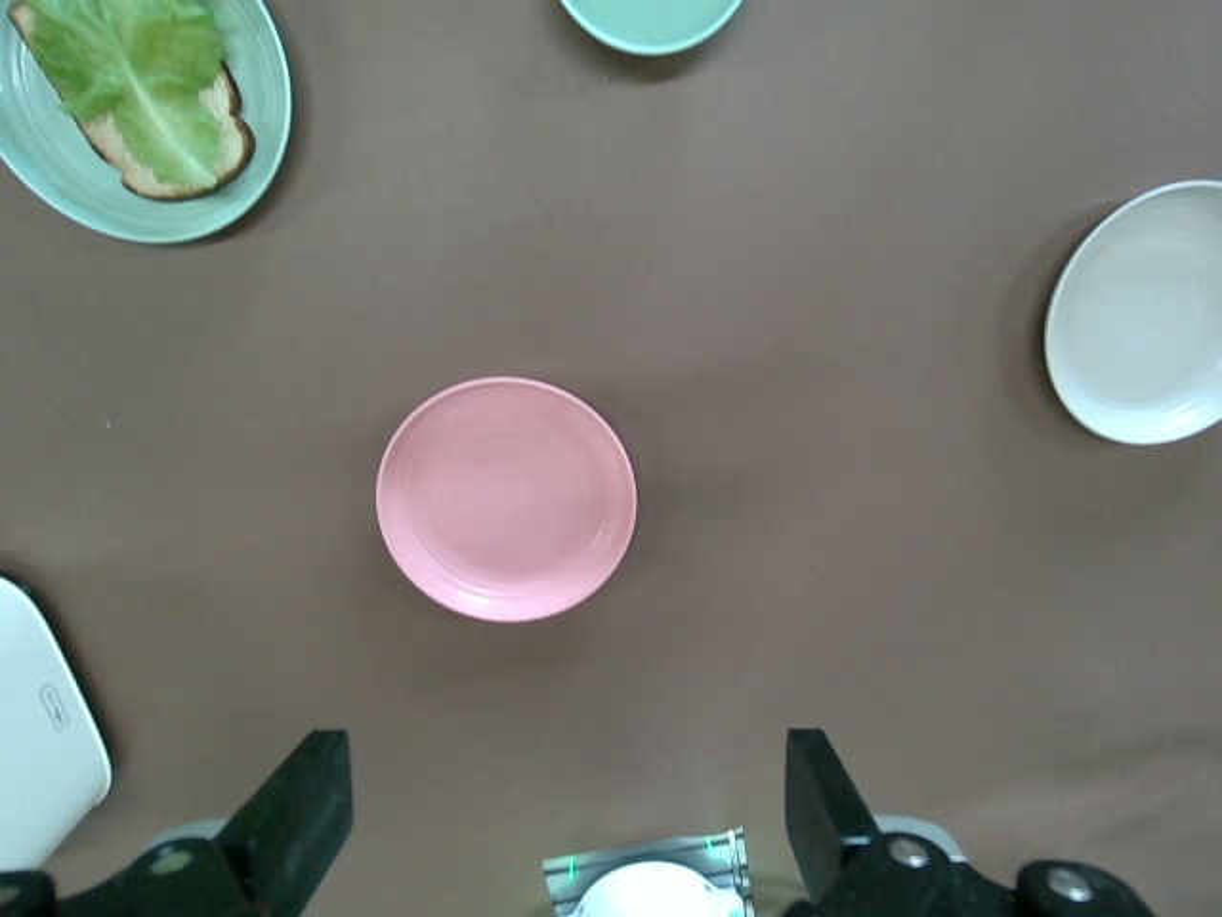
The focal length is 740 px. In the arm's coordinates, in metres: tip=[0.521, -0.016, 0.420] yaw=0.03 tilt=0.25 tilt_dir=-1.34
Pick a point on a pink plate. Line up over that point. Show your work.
Pink plate: pixel (506, 499)
Going straight down, the gripper lands at: (574, 368)
Error right in the picture: about -0.057 m
Error up in the picture: about -0.103 m
Picture right, in the arm's axes = (cos(yaw), sin(yaw)) = (cos(0.03), sin(0.03)) = (1.000, 0.030)
Picture up, in the arm's axes = (-sin(yaw), cos(yaw)) = (-0.030, 1.000)
Move = error right * picture right + error up * picture up = -0.057 * (1.000, 0.030) + (-0.103) * (-0.030, 1.000) = (-0.054, -0.105) m
Target = tip + move = (0.521, -0.016) + (-0.054, -0.105) = (0.467, -0.121) m
Distance to move = sqrt((-0.054)^2 + (-0.105)^2) = 0.118 m
Already lined up (within 0.02 m)? 0.118 >= 0.02, so no
